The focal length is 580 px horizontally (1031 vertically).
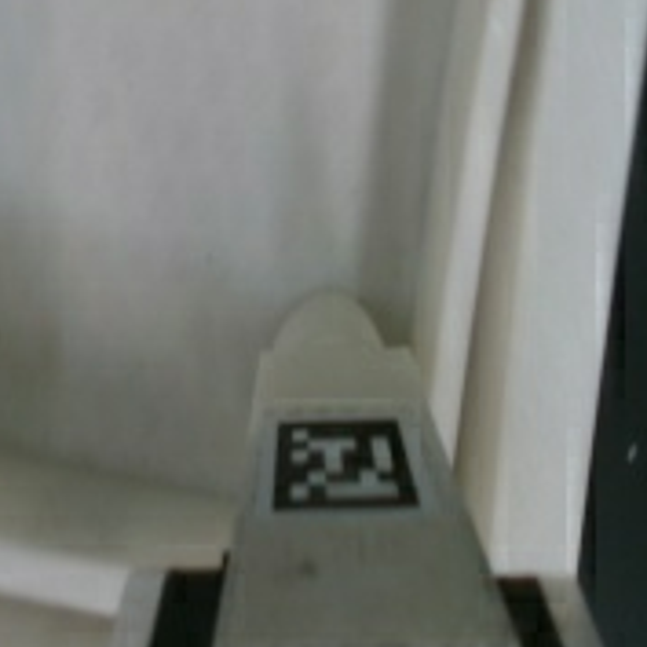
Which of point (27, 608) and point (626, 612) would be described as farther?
point (626, 612)

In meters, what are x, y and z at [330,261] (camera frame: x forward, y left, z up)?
(0.144, -0.002, 0.009)

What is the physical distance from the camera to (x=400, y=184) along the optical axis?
0.142 meters

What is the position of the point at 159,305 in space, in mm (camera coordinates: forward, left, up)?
(142, 41, 3)

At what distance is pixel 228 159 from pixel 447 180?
52 mm

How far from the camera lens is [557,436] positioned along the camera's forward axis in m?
0.126

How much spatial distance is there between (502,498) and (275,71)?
0.075 meters

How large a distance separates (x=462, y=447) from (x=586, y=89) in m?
0.048

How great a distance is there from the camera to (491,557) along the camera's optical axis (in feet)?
0.424

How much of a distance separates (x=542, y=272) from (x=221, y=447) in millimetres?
80

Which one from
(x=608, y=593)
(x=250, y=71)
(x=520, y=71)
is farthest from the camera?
(x=608, y=593)

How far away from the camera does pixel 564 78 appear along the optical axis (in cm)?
11.6

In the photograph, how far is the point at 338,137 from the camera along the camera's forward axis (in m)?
0.139

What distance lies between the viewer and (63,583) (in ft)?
0.417

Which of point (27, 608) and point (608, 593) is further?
point (608, 593)

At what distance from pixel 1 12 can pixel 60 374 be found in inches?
1.95

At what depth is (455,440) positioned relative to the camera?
0.410 ft

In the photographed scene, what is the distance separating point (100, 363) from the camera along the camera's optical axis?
0.469ft

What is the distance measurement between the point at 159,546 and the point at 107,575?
12 mm

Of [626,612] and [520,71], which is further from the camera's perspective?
[626,612]

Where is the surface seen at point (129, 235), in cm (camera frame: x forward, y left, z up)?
(13.9, 4.7, 1.2)

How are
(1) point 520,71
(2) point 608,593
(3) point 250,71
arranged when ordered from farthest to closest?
1. (2) point 608,593
2. (3) point 250,71
3. (1) point 520,71

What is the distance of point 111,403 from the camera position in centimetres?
14.5
